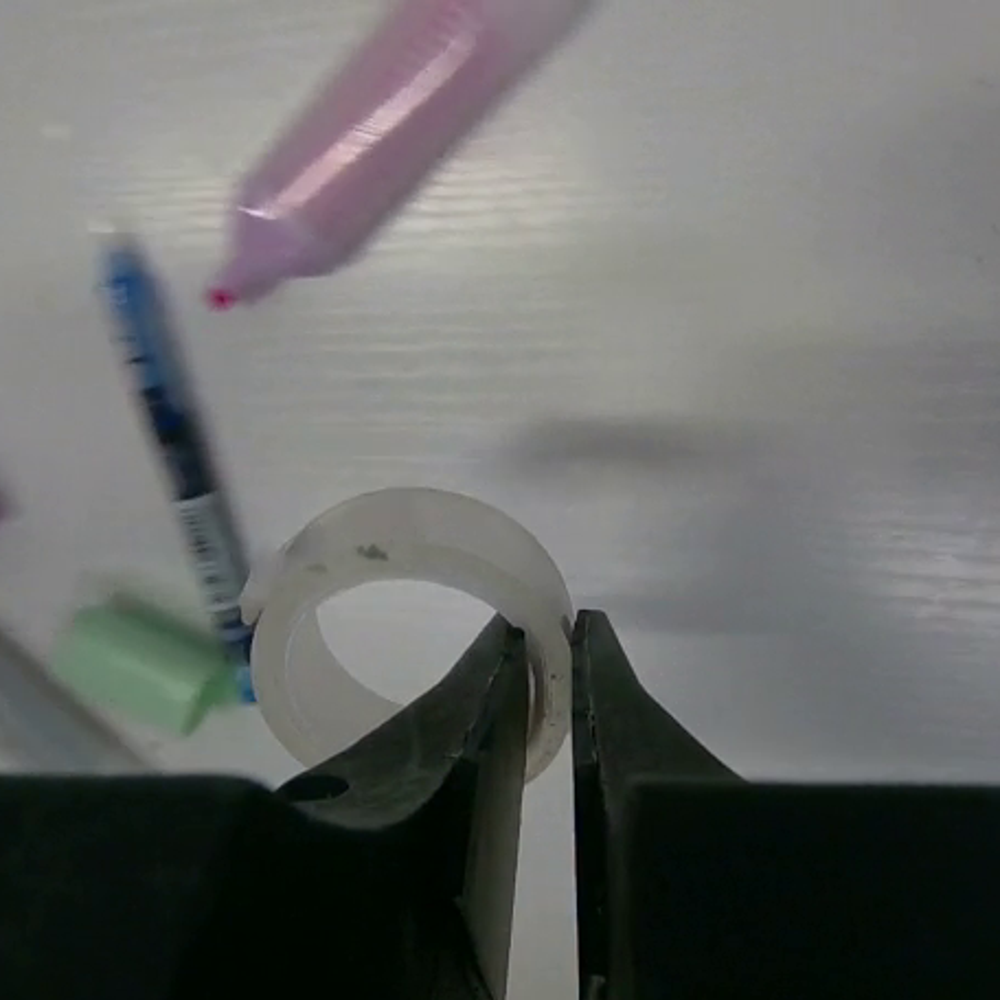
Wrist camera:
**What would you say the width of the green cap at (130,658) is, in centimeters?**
Best guess: 2.7 centimeters.

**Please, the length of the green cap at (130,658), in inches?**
Best guess, 1.7 inches.

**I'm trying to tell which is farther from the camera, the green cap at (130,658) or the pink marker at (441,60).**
The green cap is farther.

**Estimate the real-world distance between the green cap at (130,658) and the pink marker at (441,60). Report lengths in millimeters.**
162 millimeters

